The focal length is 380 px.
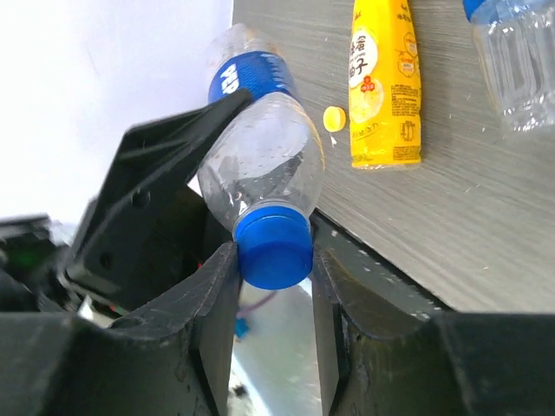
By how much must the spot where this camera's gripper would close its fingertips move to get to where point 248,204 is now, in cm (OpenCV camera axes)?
(-1.2, -1.9, 1.8)

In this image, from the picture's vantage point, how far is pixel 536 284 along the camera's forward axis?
0.995 ft

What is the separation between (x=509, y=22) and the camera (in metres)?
0.246

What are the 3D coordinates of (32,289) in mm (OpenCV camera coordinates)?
(-153, 51, 235)

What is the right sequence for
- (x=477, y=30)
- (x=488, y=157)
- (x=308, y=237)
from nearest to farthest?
(x=308, y=237)
(x=477, y=30)
(x=488, y=157)

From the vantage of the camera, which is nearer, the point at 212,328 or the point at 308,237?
the point at 212,328

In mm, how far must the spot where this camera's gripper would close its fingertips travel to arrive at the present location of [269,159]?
47

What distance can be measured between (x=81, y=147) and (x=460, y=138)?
643mm

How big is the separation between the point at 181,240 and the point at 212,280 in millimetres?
129

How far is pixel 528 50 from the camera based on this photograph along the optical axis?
23.8 centimetres

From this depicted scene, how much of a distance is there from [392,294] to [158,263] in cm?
31.4

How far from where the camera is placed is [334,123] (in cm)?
47.0

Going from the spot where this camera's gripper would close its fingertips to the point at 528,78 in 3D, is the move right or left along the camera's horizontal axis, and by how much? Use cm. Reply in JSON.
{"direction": "right", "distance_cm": 16.3}

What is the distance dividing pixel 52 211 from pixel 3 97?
21.8 centimetres

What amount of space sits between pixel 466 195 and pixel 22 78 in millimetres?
670

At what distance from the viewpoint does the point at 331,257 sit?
0.121m

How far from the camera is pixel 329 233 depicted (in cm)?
51.9

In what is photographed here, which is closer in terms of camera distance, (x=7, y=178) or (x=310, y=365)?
(x=310, y=365)

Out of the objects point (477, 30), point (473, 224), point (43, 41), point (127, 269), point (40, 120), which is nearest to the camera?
point (127, 269)

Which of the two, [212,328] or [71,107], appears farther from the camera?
[71,107]

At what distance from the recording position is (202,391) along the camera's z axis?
8.6cm

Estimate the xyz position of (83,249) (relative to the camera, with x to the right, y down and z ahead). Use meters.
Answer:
(-0.084, 0.018, 0.162)

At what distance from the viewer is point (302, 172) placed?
17.4 cm

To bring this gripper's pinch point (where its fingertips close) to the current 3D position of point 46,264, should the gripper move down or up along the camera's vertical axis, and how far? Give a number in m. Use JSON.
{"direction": "down", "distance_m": 0.020}

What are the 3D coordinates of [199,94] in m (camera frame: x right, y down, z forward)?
(-0.162, -0.233, 0.775)

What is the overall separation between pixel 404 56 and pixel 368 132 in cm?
7.5

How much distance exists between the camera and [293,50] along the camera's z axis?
0.533 metres
